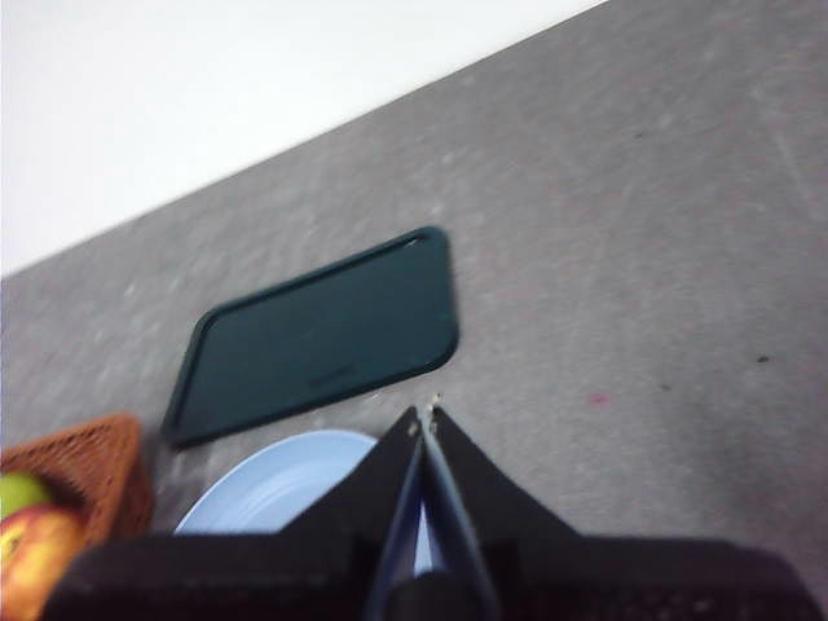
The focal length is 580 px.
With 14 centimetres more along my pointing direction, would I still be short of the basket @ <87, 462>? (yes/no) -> Yes.
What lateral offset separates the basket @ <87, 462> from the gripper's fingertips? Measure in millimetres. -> 261 millimetres left.
